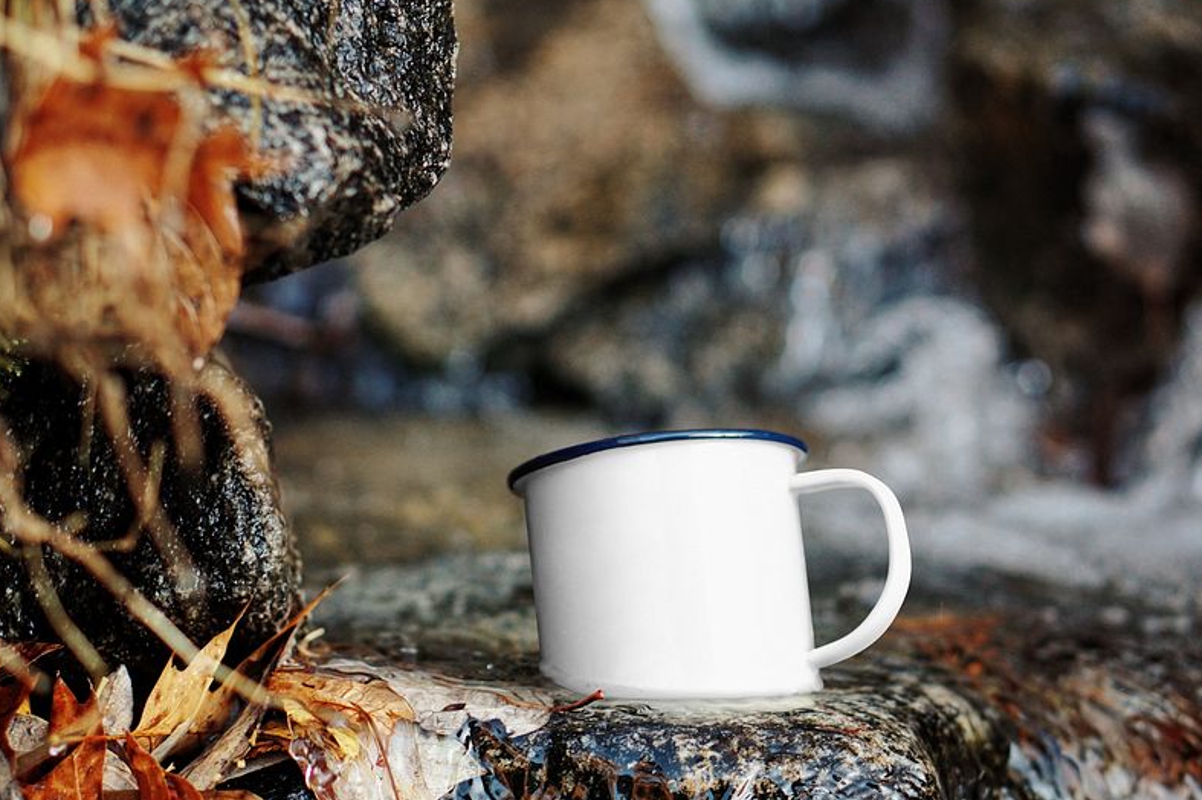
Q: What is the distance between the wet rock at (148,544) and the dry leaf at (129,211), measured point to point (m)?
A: about 0.128 m
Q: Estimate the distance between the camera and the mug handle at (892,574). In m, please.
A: about 0.466 m
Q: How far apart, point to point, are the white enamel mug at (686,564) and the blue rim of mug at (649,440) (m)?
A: about 0.039 m
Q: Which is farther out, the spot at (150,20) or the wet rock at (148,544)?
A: the wet rock at (148,544)
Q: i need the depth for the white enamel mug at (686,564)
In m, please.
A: about 0.450 m
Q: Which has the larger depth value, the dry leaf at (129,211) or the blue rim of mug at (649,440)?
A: the blue rim of mug
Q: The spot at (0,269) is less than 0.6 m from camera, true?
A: yes
